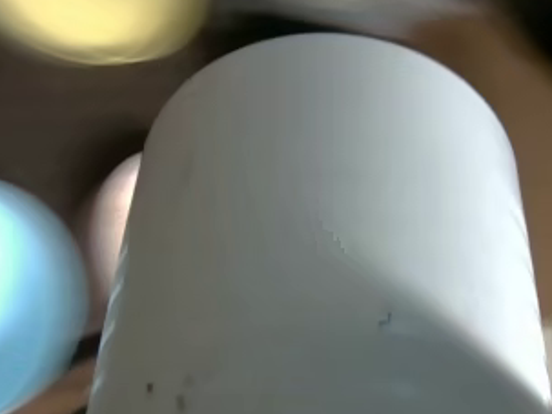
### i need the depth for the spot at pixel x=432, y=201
8 cm

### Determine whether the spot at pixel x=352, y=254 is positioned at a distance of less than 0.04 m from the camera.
no

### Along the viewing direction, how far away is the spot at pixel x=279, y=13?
54 cm

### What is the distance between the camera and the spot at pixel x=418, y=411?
7 cm

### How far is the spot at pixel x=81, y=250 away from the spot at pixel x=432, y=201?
34 cm

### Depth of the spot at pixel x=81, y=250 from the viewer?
38 cm

